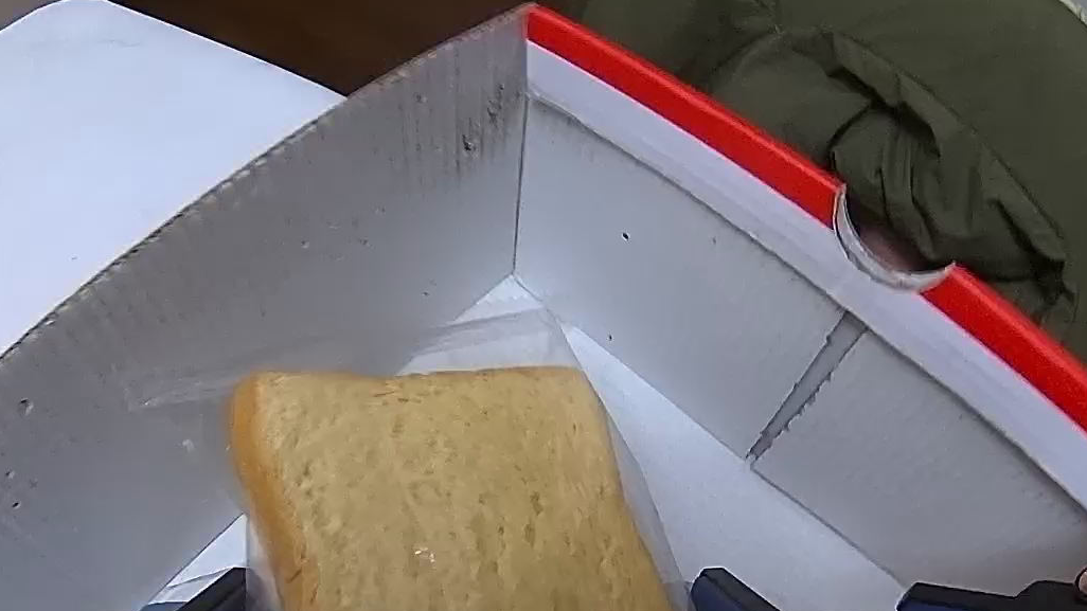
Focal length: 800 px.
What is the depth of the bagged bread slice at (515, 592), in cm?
14.0
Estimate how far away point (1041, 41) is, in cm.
32.7
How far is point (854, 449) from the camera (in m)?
0.191
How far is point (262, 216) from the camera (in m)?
0.155
